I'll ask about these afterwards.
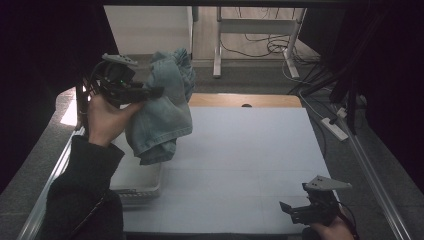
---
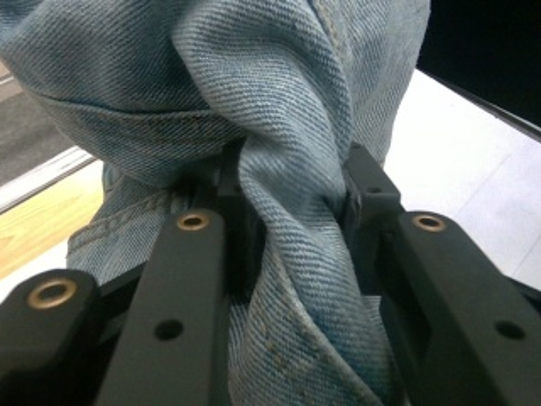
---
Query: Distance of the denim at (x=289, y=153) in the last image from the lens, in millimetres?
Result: ~83 mm
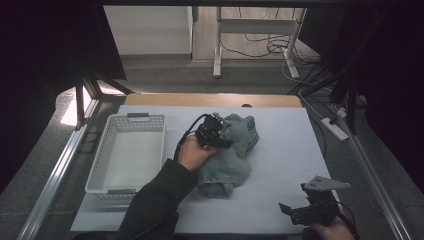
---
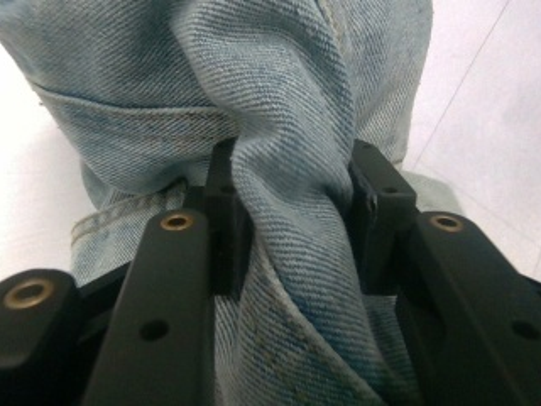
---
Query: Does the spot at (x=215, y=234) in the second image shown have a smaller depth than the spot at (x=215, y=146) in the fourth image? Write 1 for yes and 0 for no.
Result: 1
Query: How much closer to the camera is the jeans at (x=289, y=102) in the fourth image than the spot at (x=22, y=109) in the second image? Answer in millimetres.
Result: 1323 mm
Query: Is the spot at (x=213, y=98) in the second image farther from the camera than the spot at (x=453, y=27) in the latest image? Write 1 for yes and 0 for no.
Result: 0
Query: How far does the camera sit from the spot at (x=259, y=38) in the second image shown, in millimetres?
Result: ~81 mm
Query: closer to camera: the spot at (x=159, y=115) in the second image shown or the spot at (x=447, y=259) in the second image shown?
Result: The spot at (x=447, y=259) in the second image shown
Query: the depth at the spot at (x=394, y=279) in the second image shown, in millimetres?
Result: ~81 mm
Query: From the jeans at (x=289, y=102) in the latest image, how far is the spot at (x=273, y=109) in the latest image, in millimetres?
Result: ~4 mm
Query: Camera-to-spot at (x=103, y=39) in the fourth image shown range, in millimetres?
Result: ~86 mm
